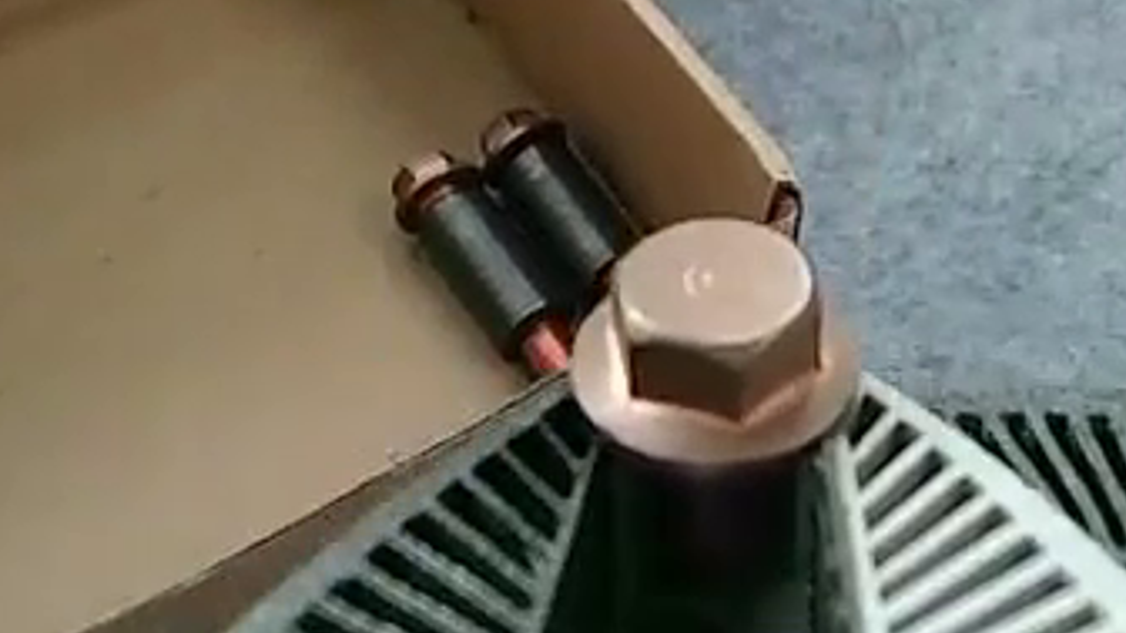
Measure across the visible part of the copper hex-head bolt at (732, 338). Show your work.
Real size: about 2.0 cm
Edges: (584, 407), (821, 297)
Apparent size = sqrt((821 - 584)^2 + (407 - 297)^2) = 261 px
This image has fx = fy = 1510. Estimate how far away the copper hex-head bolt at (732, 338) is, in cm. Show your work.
Depth = focal length * real size / apparent size = 1510 * 2.0 / 261 = 11.6 cm
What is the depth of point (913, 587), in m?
0.10
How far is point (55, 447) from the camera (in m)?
0.30
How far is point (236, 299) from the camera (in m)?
0.32
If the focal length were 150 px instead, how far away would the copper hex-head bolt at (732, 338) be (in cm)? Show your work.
Depth = focal length * real size / apparent size = 150 * 2.0 / 261 = 1.1 cm
